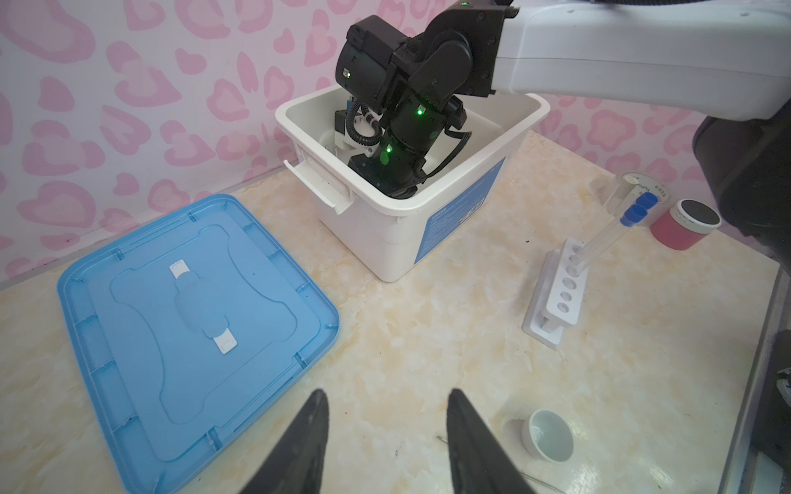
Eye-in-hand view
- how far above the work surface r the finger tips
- 0.245 meters.
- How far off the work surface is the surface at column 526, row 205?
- 0.000 meters.
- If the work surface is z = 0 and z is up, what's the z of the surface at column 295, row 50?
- 0.167 meters.
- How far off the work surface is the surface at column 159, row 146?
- 0.088 meters.
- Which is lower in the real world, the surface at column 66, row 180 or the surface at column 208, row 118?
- The surface at column 66, row 180.
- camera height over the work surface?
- 0.350 meters.
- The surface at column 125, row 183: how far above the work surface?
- 0.053 meters.
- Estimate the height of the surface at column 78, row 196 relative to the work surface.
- 0.058 meters.
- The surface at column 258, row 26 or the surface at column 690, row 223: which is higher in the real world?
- The surface at column 258, row 26.
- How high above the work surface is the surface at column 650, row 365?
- 0.000 meters.
